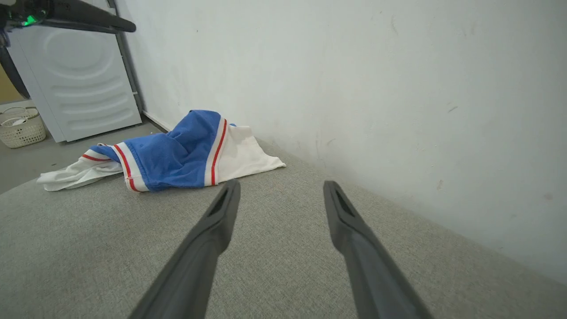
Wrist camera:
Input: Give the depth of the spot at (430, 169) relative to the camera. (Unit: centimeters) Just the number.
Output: 37.5
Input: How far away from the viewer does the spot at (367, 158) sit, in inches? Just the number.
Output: 17.9
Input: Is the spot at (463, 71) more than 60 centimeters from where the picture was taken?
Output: no
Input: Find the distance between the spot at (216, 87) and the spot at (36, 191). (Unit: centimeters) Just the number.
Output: 57.6
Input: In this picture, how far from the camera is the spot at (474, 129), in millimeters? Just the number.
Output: 310
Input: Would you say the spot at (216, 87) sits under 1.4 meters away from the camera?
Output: yes
